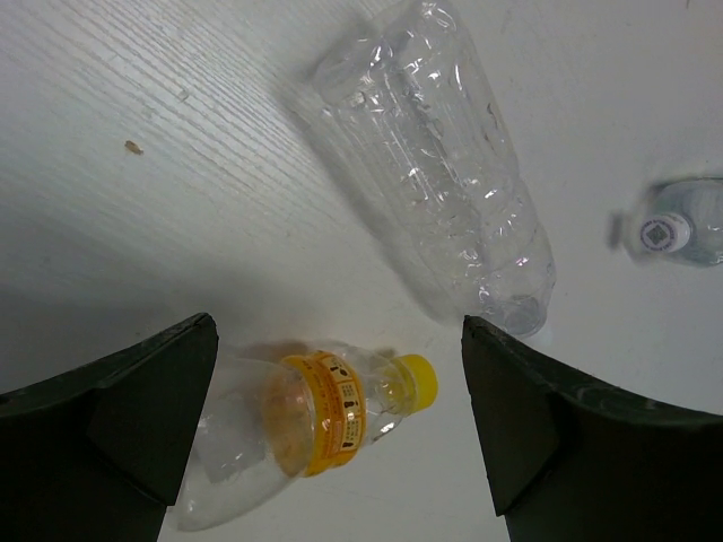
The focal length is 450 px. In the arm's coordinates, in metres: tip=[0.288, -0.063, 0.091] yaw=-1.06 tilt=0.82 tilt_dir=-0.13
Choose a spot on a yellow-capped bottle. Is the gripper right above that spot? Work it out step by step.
Yellow-capped bottle: at (299, 414)
Spot straight below the gripper: (253, 274)
Error right in the picture ≈ 0.003 m
Error up in the picture ≈ -0.057 m
Picture right, in the arm's axes = (cos(yaw), sin(yaw)) = (cos(-1.06), sin(-1.06)) = (0.489, -0.872)
Picture up, in the arm's axes = (-sin(yaw), cos(yaw)) = (0.872, 0.489)
Move = error right * picture right + error up * picture up = 0.003 * (0.489, -0.872) + (-0.057) * (0.872, 0.489) = (-0.048, -0.030) m
Target = tip + move = (0.288, -0.063) + (-0.048, -0.030) = (0.240, -0.093) m
Length of the move = sqrt((-0.048)^2 + (-0.030)^2) = 0.057 m
Lined up (within 0.02 m)? 0.057 >= 0.02, so no
